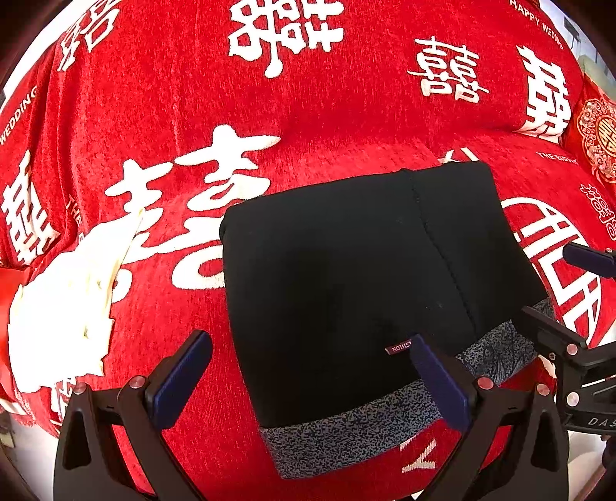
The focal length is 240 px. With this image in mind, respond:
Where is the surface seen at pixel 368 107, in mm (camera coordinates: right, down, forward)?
(102, -268, 337)

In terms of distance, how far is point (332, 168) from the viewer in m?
0.332

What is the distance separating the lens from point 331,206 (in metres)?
0.172

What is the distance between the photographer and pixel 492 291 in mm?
136

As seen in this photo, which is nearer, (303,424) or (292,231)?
(303,424)

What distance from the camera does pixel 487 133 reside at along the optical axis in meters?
0.376

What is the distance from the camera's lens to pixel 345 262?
0.510 ft

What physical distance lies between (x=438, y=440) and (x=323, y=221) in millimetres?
208

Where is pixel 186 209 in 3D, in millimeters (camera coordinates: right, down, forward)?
(-190, -84, 327)

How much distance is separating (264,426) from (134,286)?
0.258 m

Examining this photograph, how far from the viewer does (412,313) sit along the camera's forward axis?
0.138 meters

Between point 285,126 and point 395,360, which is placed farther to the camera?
point 285,126

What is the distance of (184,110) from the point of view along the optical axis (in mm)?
287

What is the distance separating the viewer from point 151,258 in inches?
10.90

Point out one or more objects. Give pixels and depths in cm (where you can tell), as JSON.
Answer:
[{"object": "black pants", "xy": [347, 278], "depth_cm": 15.1}, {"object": "grey speckled waistband", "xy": [347, 436], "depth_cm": 10.2}, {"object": "cream cloth", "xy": [66, 301]}, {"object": "red patterned cushion", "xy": [597, 139]}]

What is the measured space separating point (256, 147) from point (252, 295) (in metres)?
0.297

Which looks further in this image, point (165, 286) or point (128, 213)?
point (128, 213)

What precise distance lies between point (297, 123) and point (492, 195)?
0.303 metres
